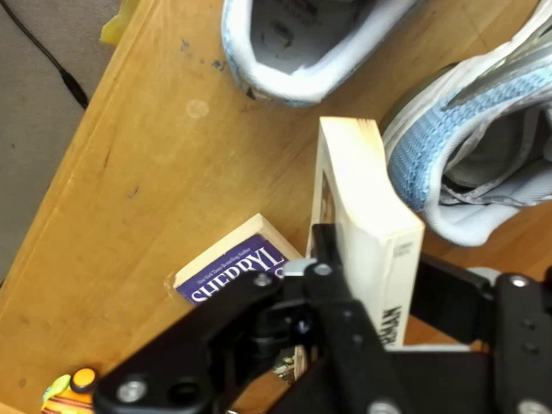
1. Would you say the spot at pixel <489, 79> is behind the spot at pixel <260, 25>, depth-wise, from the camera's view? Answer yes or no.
no
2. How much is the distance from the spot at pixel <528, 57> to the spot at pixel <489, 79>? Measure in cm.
1.9 cm
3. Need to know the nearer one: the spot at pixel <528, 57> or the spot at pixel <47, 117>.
the spot at pixel <528, 57>
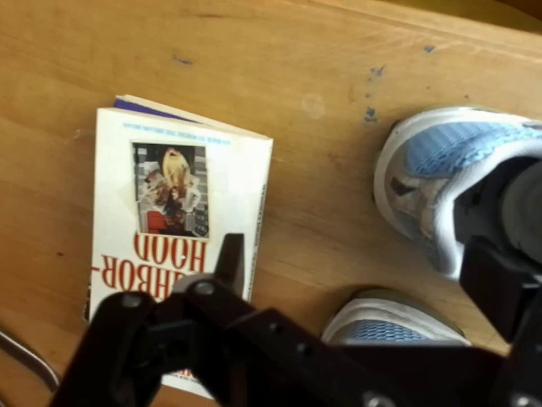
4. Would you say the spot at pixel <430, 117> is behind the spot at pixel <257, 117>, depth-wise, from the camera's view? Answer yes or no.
no
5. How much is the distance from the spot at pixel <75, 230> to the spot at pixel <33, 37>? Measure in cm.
14.5 cm
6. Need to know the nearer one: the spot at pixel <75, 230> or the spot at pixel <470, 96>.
the spot at pixel <470, 96>
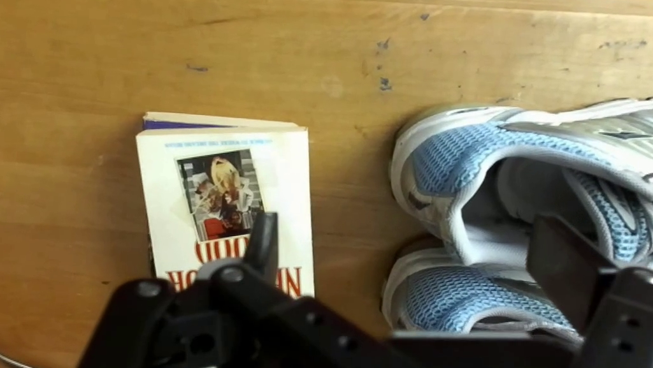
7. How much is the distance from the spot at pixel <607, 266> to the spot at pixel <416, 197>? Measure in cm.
14.2 cm
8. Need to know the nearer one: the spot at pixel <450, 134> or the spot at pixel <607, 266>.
the spot at pixel <607, 266>
